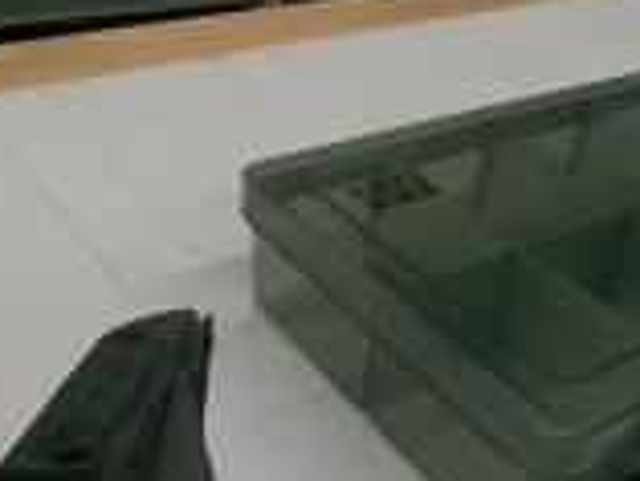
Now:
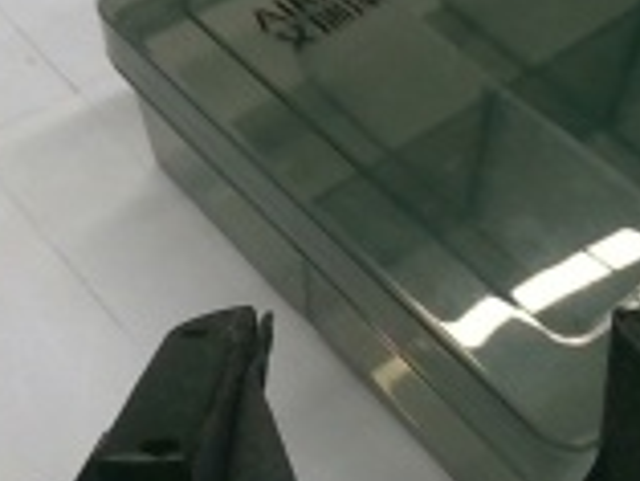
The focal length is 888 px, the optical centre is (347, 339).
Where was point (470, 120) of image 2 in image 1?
[497, 265]
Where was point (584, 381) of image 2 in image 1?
[574, 406]
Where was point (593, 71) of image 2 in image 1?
[584, 259]
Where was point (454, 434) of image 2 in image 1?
[475, 474]
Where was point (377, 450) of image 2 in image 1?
out of view
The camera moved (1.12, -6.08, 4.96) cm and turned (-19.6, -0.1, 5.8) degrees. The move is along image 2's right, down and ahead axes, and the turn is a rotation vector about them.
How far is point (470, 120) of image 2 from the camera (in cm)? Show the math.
Same point in image 1: (497, 265)
Lens distortion: small
Corrected for the turn = (497, 265) rotated by (19.6, 0.1, -5.8) degrees = (488, -80)
Shift in y = -80 - 120 = -200 px
Pixels from centre = -80 - 339 = -419 px
Depth = (focal length · move down - pixels from centre · move ahead) / shift = (888 · (-6.08) - (-419) · 4.96) / (-200) = (-5399.04 - (-2078.24)) / (-200) = -3320.8 / (-200) = 16.6 cm
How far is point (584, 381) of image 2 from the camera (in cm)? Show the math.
Same point in image 1: (574, 406)
Lens distortion: small
Corrected for the turn = (574, 406) rotated by (19.6, 0.1, -5.8) degrees = (574, 72)
Shift in y = 72 - 381 = -309 px
Pixels from centre = 72 - 339 = -267 px
Depth = (focal length · move down - pixels from centre · move ahead) / shift = (888 · (-6.08) - (-267) · 4.96) / (-309) = (-5399.04 - (-1324.32)) / (-309) = -4074.72 / (-309) = 13.2 cm
